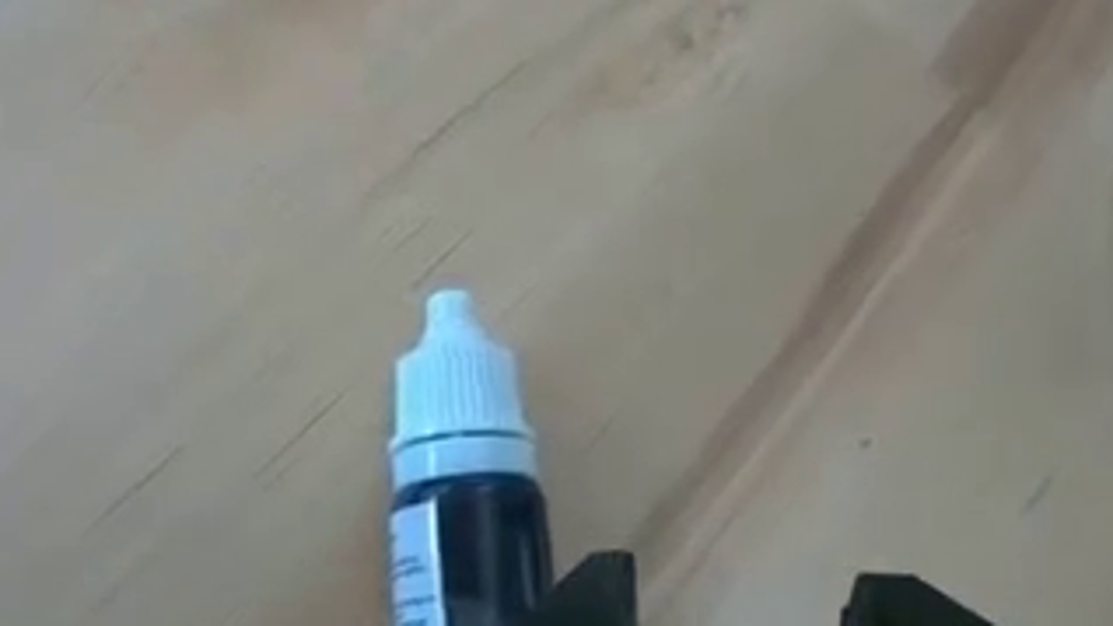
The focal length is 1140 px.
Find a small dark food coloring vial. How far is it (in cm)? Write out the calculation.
Pixel: (474, 561)
Endpoints: (393, 493), (540, 493)
Span in pixels = 540 - 393 = 147 px
Physical span ≈ 1.7 cm
Distance from the camera = focal length · physical span / span in pixels = 1140 · 1.7 / 147 = 13.2 cm
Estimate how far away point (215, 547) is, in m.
0.140
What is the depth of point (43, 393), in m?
0.141
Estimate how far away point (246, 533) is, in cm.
14.1
